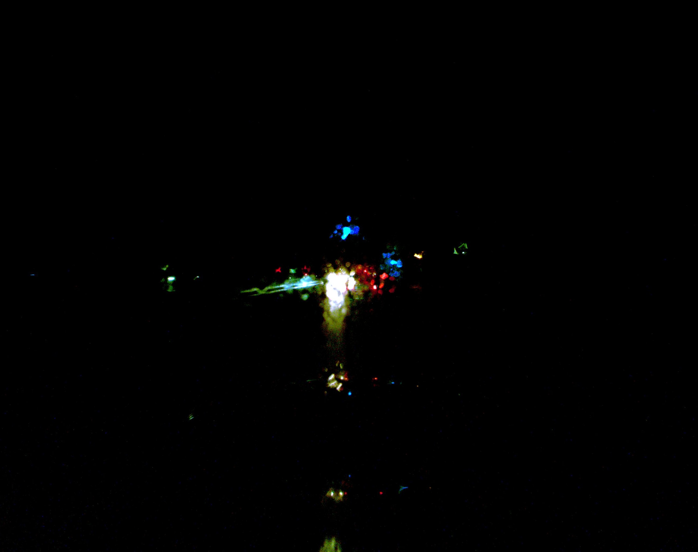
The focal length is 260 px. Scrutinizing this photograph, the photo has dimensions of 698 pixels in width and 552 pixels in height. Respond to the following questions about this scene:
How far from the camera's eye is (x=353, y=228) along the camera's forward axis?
2313cm

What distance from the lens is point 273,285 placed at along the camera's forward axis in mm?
45969

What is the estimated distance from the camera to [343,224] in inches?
900

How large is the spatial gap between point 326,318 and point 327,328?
174 centimetres

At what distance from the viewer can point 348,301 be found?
12.6m

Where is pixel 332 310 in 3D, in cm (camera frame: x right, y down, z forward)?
(-90, 151, 1115)

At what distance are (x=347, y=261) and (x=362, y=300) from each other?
2.03 m

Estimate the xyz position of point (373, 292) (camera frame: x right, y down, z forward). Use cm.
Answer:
(93, 88, 1256)

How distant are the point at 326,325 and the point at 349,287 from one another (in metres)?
4.76

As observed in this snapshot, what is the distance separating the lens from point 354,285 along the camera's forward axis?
41.3ft

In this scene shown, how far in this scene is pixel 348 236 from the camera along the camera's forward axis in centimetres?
2294

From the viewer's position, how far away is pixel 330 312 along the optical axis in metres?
10.9

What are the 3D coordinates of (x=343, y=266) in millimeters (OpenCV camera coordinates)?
(-487, -370, 12576)

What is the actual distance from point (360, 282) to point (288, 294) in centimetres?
3604

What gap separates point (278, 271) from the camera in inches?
1820

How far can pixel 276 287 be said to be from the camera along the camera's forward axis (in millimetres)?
46027
